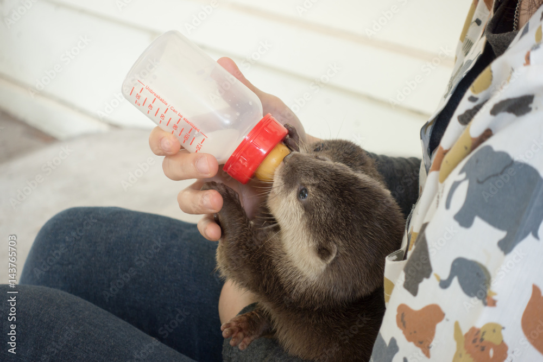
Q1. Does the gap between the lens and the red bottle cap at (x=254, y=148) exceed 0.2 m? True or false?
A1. True.

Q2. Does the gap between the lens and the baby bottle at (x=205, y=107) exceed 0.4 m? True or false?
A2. False.

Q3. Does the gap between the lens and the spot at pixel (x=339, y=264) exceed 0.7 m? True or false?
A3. False.

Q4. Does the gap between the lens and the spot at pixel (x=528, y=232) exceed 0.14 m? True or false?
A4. True.

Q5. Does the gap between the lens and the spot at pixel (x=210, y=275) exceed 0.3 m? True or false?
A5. True.

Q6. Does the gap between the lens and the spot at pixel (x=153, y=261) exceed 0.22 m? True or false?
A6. True.

